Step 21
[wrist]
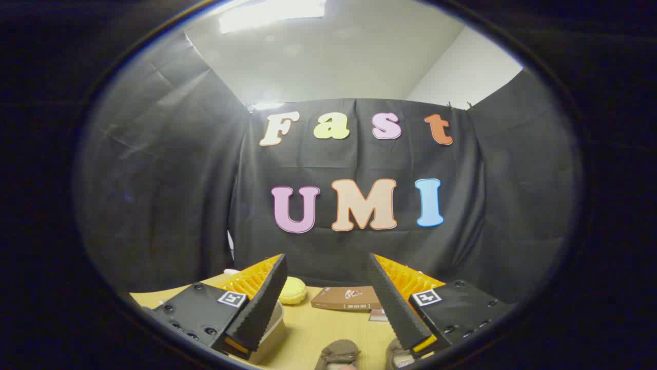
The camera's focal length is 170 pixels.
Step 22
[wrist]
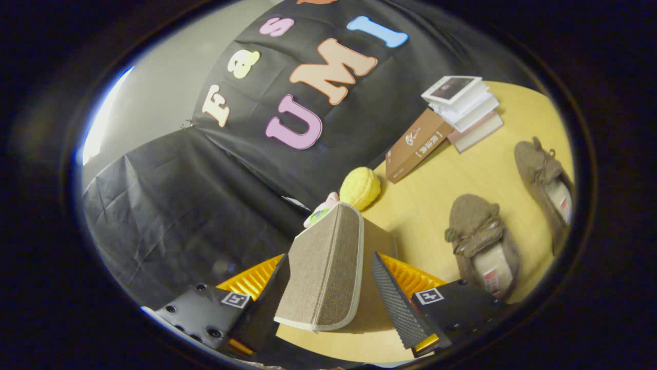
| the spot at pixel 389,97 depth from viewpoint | 0.655 m |
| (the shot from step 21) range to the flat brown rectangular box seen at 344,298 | 0.519 m |
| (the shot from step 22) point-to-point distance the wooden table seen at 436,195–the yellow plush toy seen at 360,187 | 0.252 m |
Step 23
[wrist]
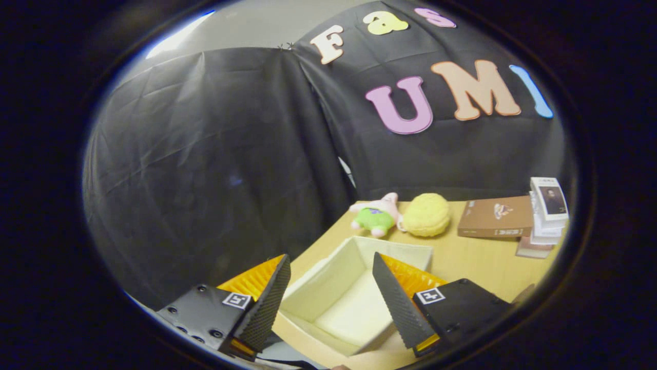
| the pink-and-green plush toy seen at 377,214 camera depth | 0.562 m |
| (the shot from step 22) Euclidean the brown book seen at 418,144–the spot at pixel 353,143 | 0.484 m |
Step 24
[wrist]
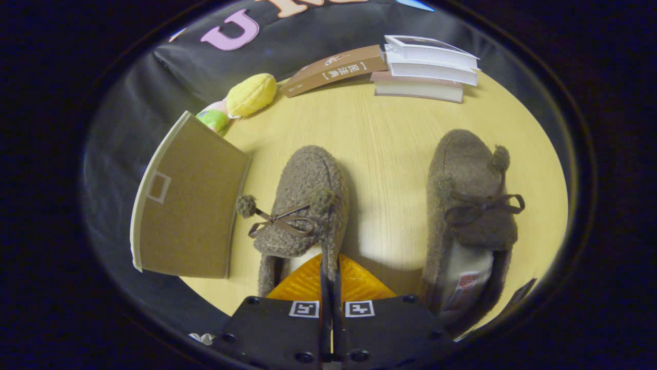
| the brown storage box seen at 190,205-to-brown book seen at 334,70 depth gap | 0.088 m |
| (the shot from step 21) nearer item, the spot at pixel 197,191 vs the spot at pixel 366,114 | The spot at pixel 197,191 |
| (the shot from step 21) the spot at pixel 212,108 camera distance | 0.756 m |
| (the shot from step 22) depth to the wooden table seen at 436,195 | 0.347 m |
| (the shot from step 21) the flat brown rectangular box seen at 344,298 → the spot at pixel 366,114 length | 1.220 m |
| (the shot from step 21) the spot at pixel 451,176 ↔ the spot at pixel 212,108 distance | 1.600 m |
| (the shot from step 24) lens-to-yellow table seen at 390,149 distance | 0.217 m |
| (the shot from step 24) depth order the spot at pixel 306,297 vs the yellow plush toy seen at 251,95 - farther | The yellow plush toy seen at 251,95 |
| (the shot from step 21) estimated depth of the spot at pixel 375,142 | 0.990 m |
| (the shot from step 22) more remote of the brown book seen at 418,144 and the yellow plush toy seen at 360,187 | The yellow plush toy |
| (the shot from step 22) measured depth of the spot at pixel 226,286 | 0.077 m |
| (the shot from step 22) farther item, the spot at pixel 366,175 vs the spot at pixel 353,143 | The spot at pixel 353,143 |
